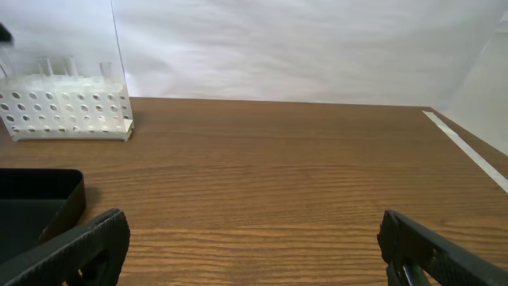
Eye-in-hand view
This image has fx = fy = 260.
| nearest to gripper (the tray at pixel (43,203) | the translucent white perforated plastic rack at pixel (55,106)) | the tray |
